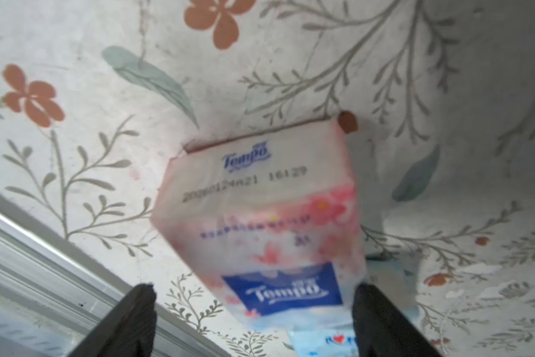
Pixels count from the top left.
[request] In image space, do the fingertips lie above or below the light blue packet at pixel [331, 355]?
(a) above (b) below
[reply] a
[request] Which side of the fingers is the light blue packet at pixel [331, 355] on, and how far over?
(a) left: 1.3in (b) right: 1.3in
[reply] b
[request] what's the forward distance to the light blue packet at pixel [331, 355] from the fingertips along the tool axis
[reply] 0.5in
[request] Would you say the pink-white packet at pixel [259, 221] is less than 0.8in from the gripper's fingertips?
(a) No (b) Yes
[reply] a
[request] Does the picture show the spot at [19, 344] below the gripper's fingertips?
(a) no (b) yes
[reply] b
